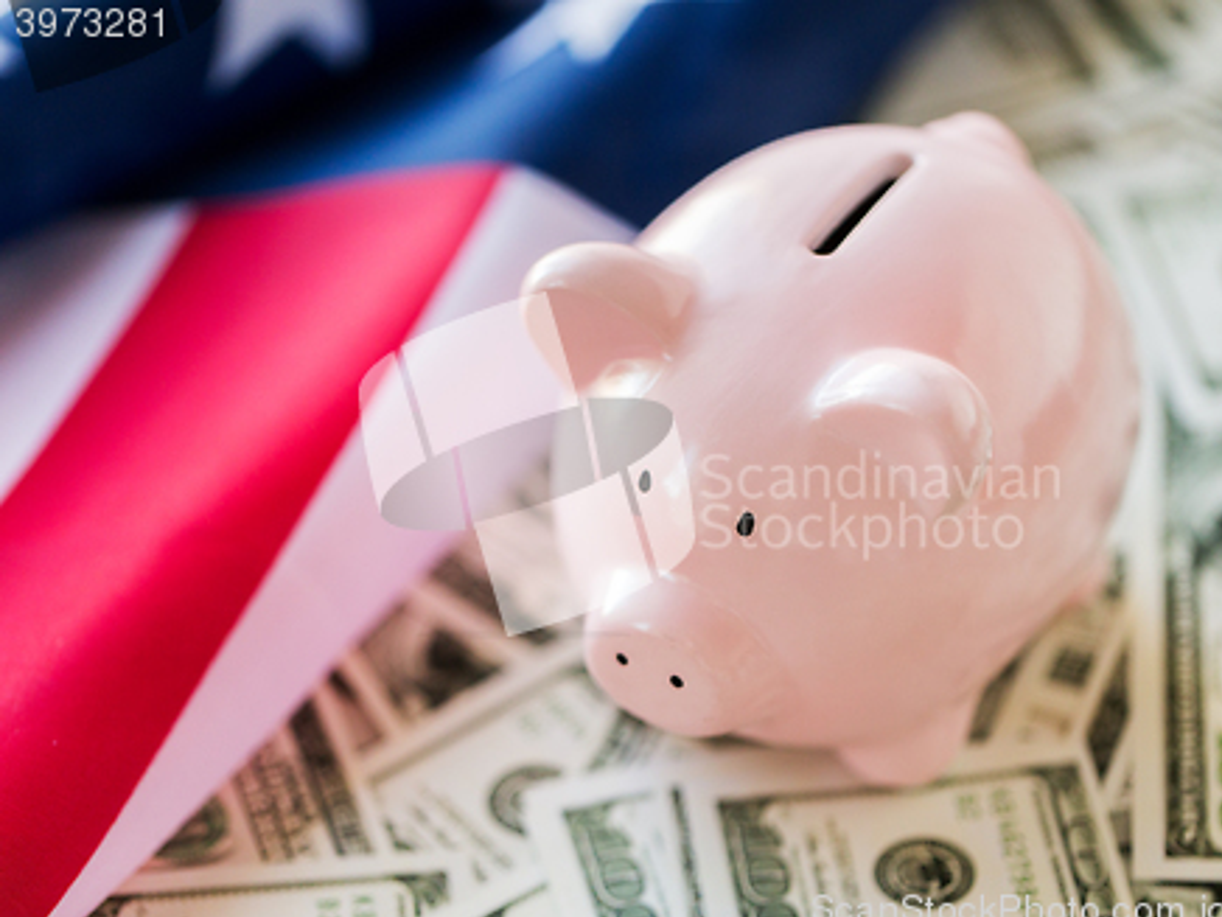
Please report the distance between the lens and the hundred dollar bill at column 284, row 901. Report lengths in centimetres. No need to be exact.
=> 31 centimetres.
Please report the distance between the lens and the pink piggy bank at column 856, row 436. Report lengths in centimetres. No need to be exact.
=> 27 centimetres.
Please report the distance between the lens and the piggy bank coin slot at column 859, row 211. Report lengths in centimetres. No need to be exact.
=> 30 centimetres.
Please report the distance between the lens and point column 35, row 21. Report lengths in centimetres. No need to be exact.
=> 33 centimetres.
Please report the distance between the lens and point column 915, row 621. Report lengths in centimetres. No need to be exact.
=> 29 centimetres.
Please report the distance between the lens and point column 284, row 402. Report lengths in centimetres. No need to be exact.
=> 33 centimetres.
